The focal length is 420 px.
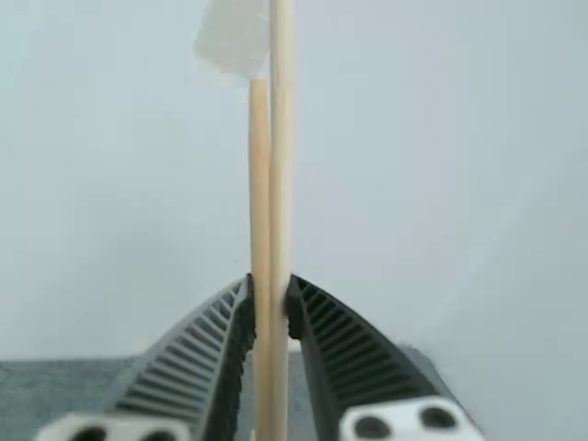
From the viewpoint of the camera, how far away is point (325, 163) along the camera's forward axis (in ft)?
1.339

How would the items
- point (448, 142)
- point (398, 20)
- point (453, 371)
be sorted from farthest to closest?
point (453, 371)
point (448, 142)
point (398, 20)

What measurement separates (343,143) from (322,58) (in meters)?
0.092

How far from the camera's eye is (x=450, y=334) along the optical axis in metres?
0.641

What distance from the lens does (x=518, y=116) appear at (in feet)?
1.432

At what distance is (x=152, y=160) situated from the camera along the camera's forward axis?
0.345m

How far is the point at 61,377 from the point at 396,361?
0.343 m

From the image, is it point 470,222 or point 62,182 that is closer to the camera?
point 62,182

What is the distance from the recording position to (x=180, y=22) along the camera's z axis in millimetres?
272

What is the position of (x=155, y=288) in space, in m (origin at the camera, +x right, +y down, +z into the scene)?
(-0.141, 0.077, 0.453)

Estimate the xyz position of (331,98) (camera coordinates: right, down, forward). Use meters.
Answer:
(0.038, -0.100, 0.351)

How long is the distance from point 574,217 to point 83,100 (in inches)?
21.81

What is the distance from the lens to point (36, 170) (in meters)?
0.323

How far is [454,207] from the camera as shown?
0.526m

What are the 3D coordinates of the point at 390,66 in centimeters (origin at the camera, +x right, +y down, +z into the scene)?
(8.6, -12.3, 34.2)

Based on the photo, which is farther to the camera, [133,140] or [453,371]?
[453,371]

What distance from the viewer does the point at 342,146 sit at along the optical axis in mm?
397

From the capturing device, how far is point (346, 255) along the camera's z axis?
53.5cm

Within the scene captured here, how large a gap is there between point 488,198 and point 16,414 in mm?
535

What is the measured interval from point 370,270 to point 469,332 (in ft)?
0.603

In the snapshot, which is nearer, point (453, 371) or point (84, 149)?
point (84, 149)

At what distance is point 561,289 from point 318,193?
34.6 centimetres

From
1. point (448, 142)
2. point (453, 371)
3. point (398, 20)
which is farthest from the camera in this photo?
point (453, 371)
